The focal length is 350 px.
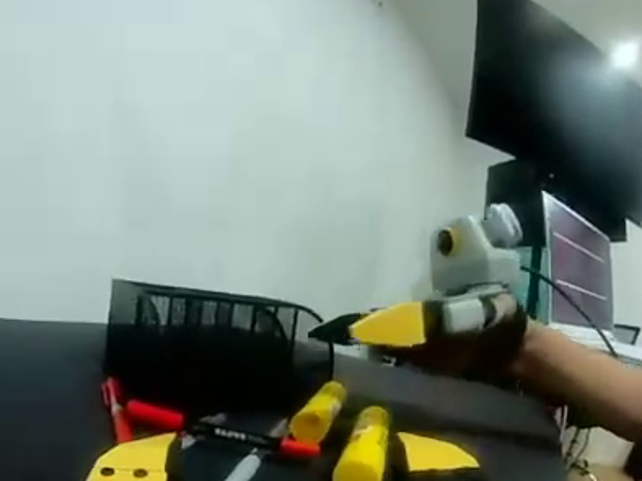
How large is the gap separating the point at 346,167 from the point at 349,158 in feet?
0.116

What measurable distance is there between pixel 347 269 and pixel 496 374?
0.878 meters

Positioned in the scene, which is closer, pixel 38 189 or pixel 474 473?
pixel 474 473

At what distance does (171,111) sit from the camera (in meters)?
0.636

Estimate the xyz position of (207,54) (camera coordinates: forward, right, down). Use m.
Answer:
(0.696, -0.250, -0.444)

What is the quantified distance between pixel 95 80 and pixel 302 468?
2.224 ft

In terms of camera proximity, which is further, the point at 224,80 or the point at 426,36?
the point at 426,36

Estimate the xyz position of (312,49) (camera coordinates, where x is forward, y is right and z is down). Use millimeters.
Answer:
(994, -16, -617)

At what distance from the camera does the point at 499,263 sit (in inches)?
10.23

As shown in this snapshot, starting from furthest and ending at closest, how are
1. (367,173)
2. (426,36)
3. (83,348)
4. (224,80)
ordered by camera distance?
(426,36) > (367,173) > (224,80) > (83,348)

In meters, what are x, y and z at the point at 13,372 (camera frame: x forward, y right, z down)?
(0.207, -0.283, 0.112)

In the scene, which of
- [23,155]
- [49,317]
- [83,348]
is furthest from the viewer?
[49,317]

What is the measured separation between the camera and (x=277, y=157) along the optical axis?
884mm

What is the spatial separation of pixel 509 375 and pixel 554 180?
0.482 meters

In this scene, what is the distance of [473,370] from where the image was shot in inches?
11.10

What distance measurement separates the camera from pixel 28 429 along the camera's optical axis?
0.136m

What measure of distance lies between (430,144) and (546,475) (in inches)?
70.48

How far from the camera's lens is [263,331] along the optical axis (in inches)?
14.93

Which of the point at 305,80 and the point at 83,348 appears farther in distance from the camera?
the point at 305,80

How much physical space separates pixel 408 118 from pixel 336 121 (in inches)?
24.36

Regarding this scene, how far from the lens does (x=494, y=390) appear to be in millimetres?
487

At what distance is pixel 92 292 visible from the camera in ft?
1.677

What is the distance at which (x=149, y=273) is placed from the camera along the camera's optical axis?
61.0 cm
